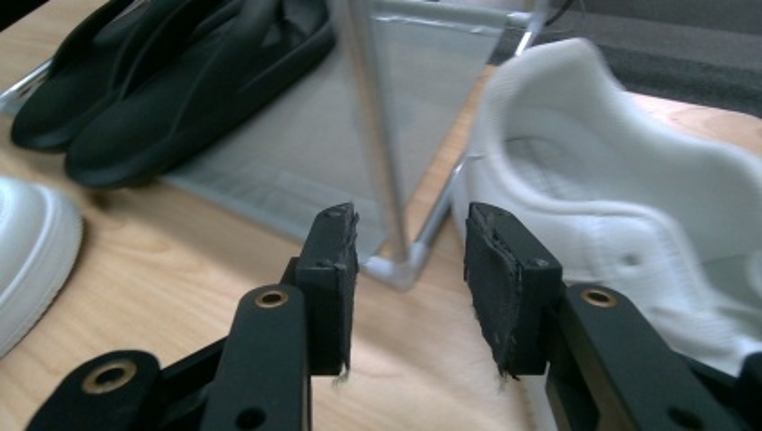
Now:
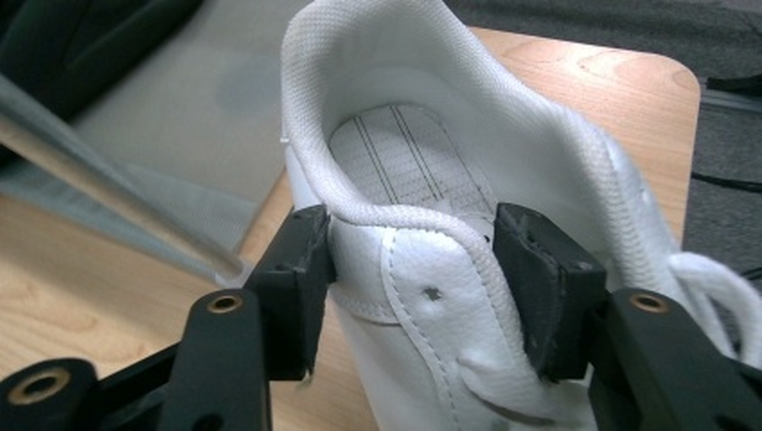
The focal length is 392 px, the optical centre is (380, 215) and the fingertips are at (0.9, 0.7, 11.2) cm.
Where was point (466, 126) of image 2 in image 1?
[593, 159]
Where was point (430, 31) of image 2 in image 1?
[588, 84]
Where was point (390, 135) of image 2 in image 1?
[526, 161]
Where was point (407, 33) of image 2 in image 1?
[566, 83]
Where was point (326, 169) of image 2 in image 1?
[515, 177]
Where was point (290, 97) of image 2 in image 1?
[489, 124]
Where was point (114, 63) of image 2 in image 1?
[269, 90]
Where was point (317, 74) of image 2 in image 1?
[509, 109]
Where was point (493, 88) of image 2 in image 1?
[640, 129]
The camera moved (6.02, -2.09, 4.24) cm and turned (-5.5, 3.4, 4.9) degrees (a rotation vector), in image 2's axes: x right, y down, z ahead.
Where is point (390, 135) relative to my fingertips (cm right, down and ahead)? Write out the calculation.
Match in image 1: (526, 161)
Lens distortion: small
Without the rotation = (526, 161) rotated by (5.5, -3.4, -4.9) degrees = (496, 112)
Disparity in x = 496 - 390 = 106 px
Pixels from centre = 496 - 380 = 116 px
Depth = (focal length * move right - pixels from centre * move ahead) / disparity = (392 * 6.02 - 116 * 4.24) / 106 = (2359.84 - 491.84) / 106 = 1868 / 106 = 17.6 cm
Right of the camera = (x - centre x) * depth / focal length = (390 - 380) * 17.6 / 392 = 0.4 cm
Down from the camera = (y - centre y) * depth / focal length = (135 - 215) * 17.6 / 392 = -3.6 cm
From the fingertips = (right, down, depth) - fingertips = (0.4, -3.6, 17.6) - (0.9, 0.7, 11.2) = (-0.5, -4.3, 6.4) cm
Between the fingers? no
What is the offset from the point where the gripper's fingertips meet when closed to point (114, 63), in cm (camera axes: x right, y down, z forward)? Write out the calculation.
Match in image 1: (269, 90)
Lens distortion: small
Without the rotation = (269, 90) rotated by (5.5, -3.4, -4.9) degrees = (226, 56)
Disparity in x = 226 - 114 = 112 px
Pixels from centre = 226 - 380 = -154 px
Depth = (focal length * move right - pixels from centre * move ahead) / disparity = (392 * 6.02 - (-154) * 4.24) / 112 = (2359.84 - (-652.96)) / 112 = 3012.8 / 112 = 26.9 cm
Right of the camera ~ -18.5 cm
Down from the camera ~ -10.5 cm
From the fingertips = (right, down, depth) - fingertips = (-18.5, -10.5, 26.9) - (0.9, 0.7, 11.2) = (-19.4, -11.2, 15.7) cm
Between the fingers? no
